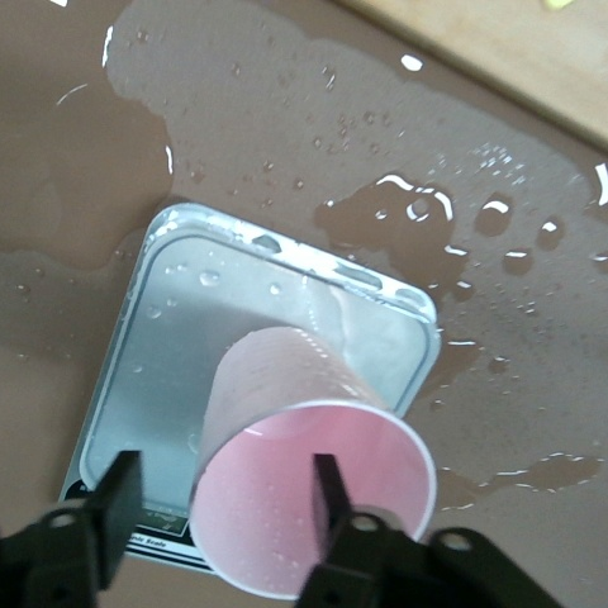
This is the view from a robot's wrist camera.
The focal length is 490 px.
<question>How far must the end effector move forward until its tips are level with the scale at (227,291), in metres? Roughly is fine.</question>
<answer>I'd say 0.05 m.</answer>
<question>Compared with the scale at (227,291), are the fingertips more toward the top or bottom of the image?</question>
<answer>The fingertips are closer to the bottom edge than the scale at (227,291).</answer>
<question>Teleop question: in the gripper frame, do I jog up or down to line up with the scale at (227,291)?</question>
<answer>Move up.</answer>
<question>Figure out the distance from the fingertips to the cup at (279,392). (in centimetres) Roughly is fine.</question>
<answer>Roughly 4 cm.</answer>
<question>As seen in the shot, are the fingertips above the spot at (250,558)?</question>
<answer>Yes.</answer>
